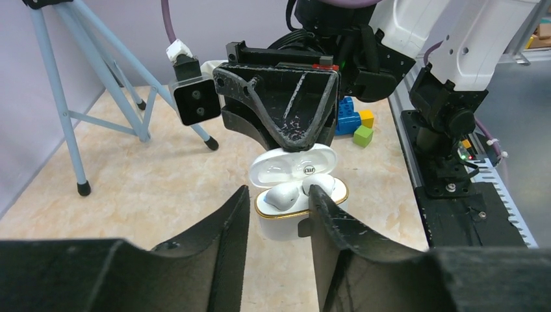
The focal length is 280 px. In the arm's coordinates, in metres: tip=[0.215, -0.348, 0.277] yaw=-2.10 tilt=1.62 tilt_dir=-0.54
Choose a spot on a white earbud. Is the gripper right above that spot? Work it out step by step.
White earbud: pixel (320, 179)
Spot straight below the gripper: (280, 193)
Error right in the image ≈ 0.022 m
Error up in the image ≈ 0.008 m
Image right, in the arm's axes = (cos(yaw), sin(yaw)) = (cos(-2.10), sin(-2.10)) = (-0.505, -0.863)
Image up, in the arm's axes = (-sin(yaw), cos(yaw)) = (0.863, -0.505)
Move = error right × image right + error up × image up = 0.022 × (-0.505, -0.863) + 0.008 × (0.863, -0.505) = (-0.004, -0.023) m
Target = tip + move = (0.215, -0.348) + (-0.004, -0.023) = (0.211, -0.371) m
Distance to move = √((-0.004)² + (-0.023)²) = 0.023 m
Lined up (within 0.02 m)? 0.023 ≥ 0.02, so no
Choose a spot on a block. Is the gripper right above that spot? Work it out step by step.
Block: pixel (364, 132)
Spot straight below the gripper: (280, 193)
Error right in the image ≈ 0.117 m
Error up in the image ≈ 0.284 m
Image right, in the arm's axes = (cos(yaw), sin(yaw)) = (cos(-2.10), sin(-2.10)) = (-0.505, -0.863)
Image up, in the arm's axes = (-sin(yaw), cos(yaw)) = (0.863, -0.505)
Move = error right × image right + error up × image up = 0.117 × (-0.505, -0.863) + 0.284 × (0.863, -0.505) = (0.186, -0.244) m
Target = tip + move = (0.215, -0.348) + (0.186, -0.244) = (0.401, -0.592) m
Distance to move = √(0.186² + (-0.244)²) = 0.307 m
Lined up (within 0.02 m)? 0.307 ≥ 0.02, so no
